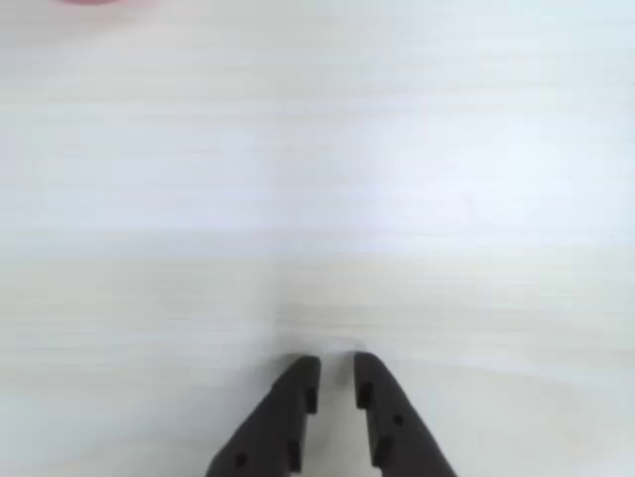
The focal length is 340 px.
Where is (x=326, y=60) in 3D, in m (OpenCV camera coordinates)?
(0.012, -0.064, 0.111)

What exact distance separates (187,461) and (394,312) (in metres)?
0.09

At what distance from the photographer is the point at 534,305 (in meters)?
0.11

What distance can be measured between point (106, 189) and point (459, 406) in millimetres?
136

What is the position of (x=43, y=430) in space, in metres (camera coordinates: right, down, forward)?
(-0.085, 0.058, 0.119)

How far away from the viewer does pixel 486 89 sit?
0.11 meters

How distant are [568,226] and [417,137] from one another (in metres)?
0.06

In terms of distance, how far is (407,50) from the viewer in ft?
0.36

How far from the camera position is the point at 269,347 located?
0.374 ft

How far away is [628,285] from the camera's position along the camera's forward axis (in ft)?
0.35

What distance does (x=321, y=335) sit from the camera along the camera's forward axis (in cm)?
11.3

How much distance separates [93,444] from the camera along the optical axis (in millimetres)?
118

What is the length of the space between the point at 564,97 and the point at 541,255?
0.166ft

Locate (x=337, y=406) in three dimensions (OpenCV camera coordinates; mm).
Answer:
(16, 48, 113)

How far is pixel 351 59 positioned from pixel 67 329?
0.424 feet

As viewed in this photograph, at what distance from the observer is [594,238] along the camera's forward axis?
0.11 meters

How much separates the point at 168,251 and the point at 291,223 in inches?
1.66

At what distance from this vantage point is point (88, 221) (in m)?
0.12
